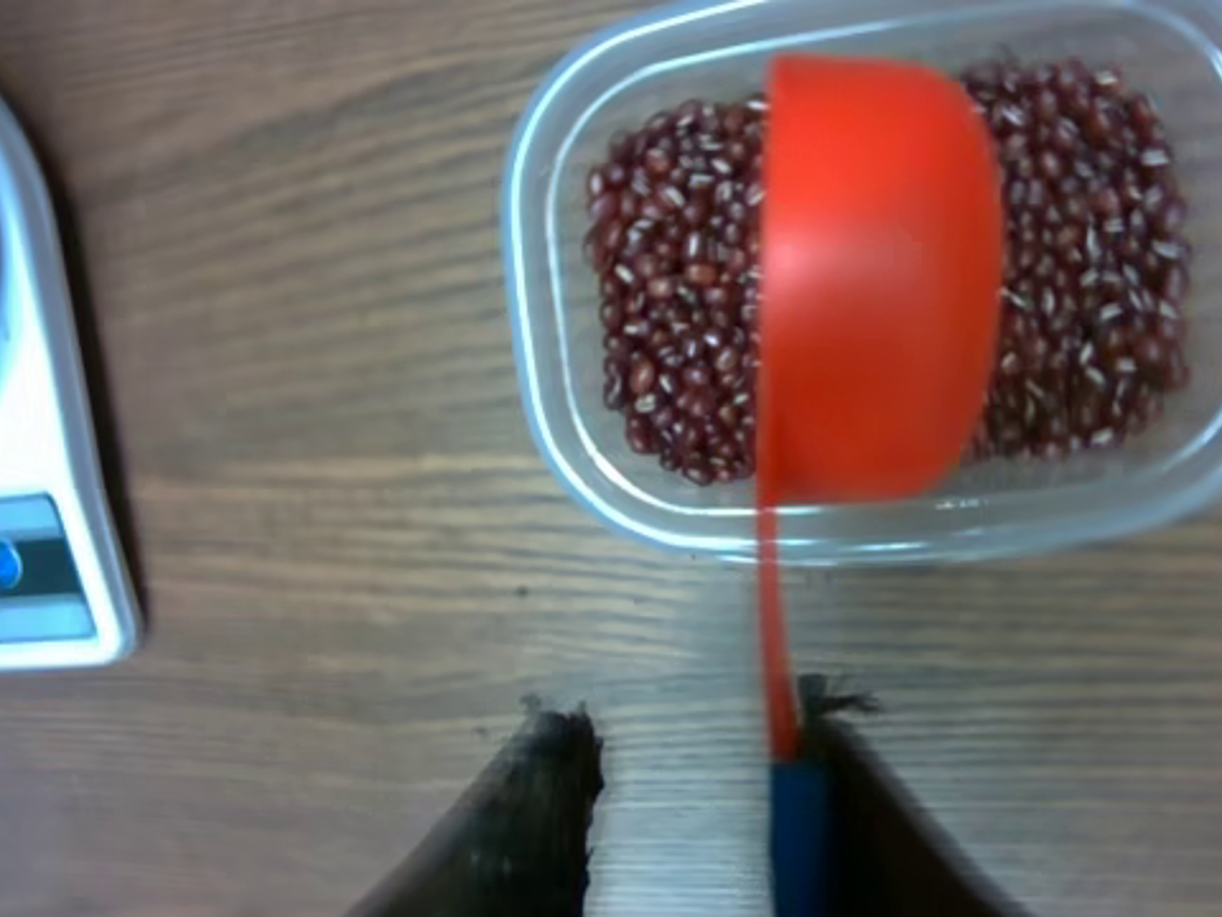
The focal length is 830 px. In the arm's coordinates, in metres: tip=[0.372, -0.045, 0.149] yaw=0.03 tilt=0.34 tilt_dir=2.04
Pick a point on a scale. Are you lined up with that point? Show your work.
Scale: pixel (16, 594)
Going straight down, the gripper lands at: (788, 510)
Error right in the image ~ -0.260 m
Error up in the image ~ -0.036 m
Image right, in the arm's axes = (cos(yaw), sin(yaw)) = (cos(0.03), sin(0.03)) = (1.000, 0.030)
Image up, in the arm's axes = (-sin(yaw), cos(yaw)) = (-0.030, 1.000)
Move = error right * image right + error up * image up = -0.260 * (1.000, 0.030) + (-0.036) * (-0.030, 1.000) = (-0.259, -0.044) m
Goal = tip + move = (0.372, -0.045) + (-0.259, -0.044) = (0.113, -0.089) m
Distance to move = sqrt((-0.259)**2 + (-0.044)**2) = 0.263 m
Lined up (within 0.02 m)? 0.263 >= 0.02, so no
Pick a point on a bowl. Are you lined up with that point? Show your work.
Bowl: pixel (1205, 52)
Going straight down, the gripper lands at: (788, 510)
Error right in the image ~ 0.083 m
Error up in the image ~ 0.105 m
Image right, in the arm's axes = (cos(yaw), sin(yaw)) = (cos(0.03), sin(0.03)) = (1.000, 0.030)
Image up, in the arm's axes = (-sin(yaw), cos(yaw)) = (-0.030, 1.000)
Move = error right * image right + error up * image up = 0.083 * (1.000, 0.030) + 0.105 * (-0.030, 1.000) = (0.080, 0.107) m
Goal = tip + move = (0.372, -0.045) + (0.080, 0.107) = (0.452, 0.062) m
Distance to move = sqrt(0.080**2 + 0.107**2) = 0.134 m
Lined up (within 0.02 m)? 0.134 >= 0.02, so no
